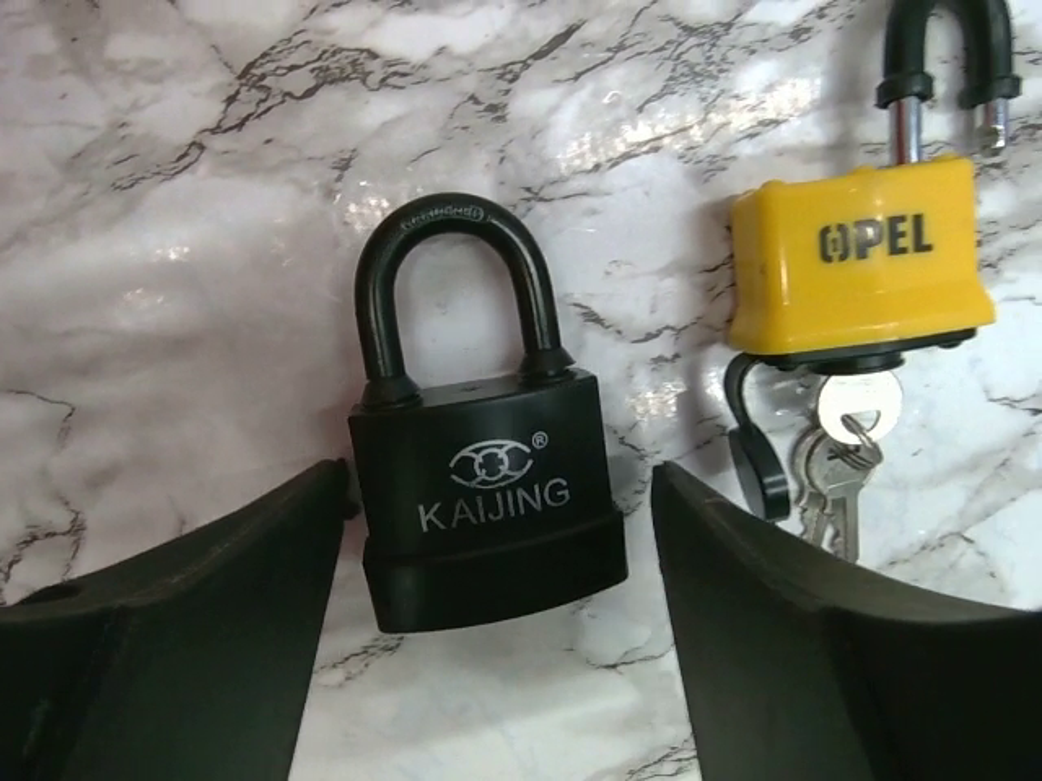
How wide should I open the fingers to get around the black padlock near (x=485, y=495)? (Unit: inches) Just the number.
2.0
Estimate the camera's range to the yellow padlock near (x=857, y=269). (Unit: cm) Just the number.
12.5
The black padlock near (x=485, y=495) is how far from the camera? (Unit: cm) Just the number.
12.7
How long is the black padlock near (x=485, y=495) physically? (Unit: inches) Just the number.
3.5
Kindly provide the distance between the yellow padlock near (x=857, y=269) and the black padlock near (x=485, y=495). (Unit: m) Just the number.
0.086
